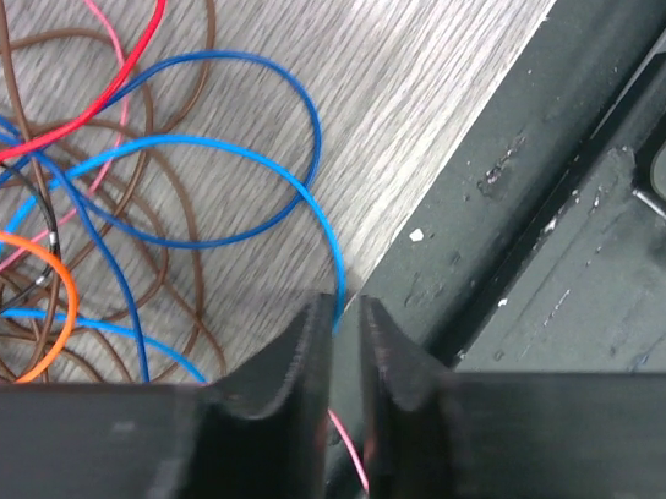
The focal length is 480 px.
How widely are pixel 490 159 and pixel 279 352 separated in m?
0.11

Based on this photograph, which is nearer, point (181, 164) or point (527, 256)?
point (181, 164)

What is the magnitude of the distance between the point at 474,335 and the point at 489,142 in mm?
68

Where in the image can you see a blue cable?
(287, 173)

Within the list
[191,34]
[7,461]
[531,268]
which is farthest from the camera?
[531,268]

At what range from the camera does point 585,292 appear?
0.16 meters

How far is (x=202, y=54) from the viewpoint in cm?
12.5

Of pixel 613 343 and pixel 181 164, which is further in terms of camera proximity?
pixel 613 343

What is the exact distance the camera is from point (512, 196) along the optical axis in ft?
0.57

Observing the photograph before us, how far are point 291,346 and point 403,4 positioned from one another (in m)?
0.10

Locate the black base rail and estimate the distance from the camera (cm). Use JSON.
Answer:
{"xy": [574, 257], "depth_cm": 16.1}

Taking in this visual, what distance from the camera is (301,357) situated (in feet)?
0.30

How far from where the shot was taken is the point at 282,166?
0.457 ft

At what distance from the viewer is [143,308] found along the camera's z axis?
5.73 inches

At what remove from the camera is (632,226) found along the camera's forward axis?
0.526ft

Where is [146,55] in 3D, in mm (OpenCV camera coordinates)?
(-50, -53, 131)

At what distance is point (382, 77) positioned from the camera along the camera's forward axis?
141 millimetres

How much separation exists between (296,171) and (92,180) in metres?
0.06

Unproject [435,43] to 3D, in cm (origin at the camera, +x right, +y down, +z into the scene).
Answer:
(3.0, -6.1, 14.1)
